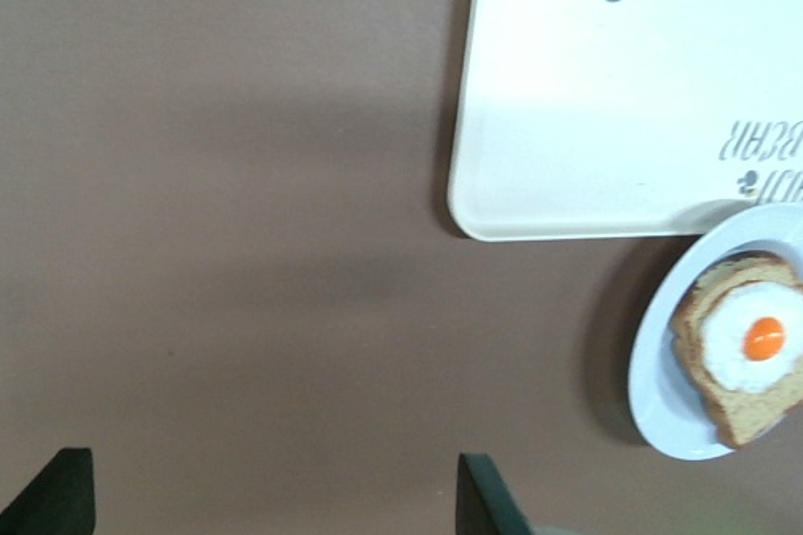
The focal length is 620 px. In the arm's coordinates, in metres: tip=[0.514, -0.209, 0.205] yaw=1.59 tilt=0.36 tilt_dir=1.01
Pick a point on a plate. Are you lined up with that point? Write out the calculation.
Plate: at (650, 382)
Going straight down, the gripper lands at: (186, 266)
Offset right in the image ≈ 0.335 m
Offset up in the image ≈ -0.123 m
Image right, in the arm's axes = (cos(yaw), sin(yaw)) = (cos(1.59), sin(1.59)) = (-0.019, 1.000)
Image up, in the arm's axes = (-sin(yaw), cos(yaw)) = (-1.000, -0.019)
Move = offset right × image right + offset up × image up = 0.335 × (-0.019, 1.000) + (-0.123) × (-1.000, -0.019) = (0.117, 0.337) m
Goal = tip + move = (0.514, -0.209) + (0.117, 0.337) = (0.631, 0.128) m
Distance to move = √(0.117² + 0.337²) = 0.357 m
Lined up (within 0.02 m)? 0.357 ≥ 0.02, so no
